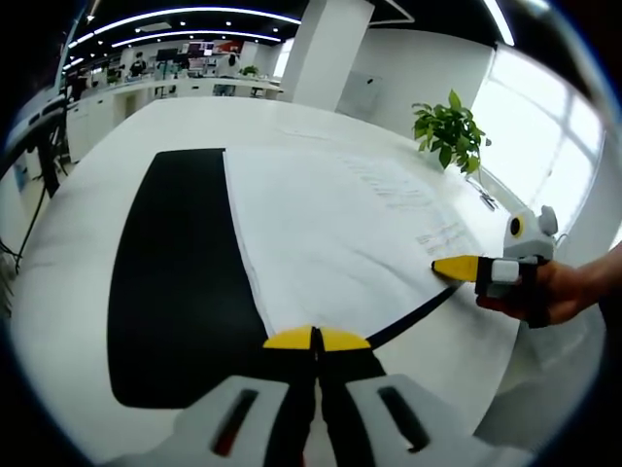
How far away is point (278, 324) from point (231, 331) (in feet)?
0.098

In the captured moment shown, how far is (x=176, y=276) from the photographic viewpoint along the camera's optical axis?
4.70 inches

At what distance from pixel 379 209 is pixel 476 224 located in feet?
1.249

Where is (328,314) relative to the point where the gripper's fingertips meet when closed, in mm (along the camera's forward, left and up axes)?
(16, -7, 3)

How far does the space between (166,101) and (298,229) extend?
0.880 meters

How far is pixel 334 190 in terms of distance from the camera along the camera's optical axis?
0.261m

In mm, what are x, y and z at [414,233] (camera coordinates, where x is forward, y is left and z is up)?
(237, -127, 0)

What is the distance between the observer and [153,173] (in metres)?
0.193

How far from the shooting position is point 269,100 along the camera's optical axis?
0.819 m

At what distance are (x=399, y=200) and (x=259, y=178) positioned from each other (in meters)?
0.211

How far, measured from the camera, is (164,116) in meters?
0.383

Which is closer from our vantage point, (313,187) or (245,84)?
(313,187)

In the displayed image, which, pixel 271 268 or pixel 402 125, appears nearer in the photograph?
pixel 271 268

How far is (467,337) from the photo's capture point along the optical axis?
14.7 centimetres

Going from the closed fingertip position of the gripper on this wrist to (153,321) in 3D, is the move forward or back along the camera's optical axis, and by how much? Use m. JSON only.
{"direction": "back", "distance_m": 0.025}

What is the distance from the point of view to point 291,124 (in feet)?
1.693

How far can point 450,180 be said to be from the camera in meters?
0.693

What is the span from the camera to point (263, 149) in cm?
31.6

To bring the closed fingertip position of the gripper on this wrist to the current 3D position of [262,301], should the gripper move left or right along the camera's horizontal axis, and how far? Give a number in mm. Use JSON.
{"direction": "left", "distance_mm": 37}

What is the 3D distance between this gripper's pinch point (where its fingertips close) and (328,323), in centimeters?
1.3

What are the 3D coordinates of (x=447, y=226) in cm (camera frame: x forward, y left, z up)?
(29.2, -22.6, 1.3)

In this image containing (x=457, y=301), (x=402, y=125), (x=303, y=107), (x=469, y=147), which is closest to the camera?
(x=457, y=301)

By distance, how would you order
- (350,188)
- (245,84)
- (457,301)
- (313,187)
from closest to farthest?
1. (457,301)
2. (313,187)
3. (350,188)
4. (245,84)

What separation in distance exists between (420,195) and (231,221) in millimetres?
344

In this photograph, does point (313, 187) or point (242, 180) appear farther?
point (313, 187)

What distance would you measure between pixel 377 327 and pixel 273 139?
0.369 meters

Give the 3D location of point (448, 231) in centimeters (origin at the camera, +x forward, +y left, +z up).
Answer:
(27.8, -21.7, 0.4)
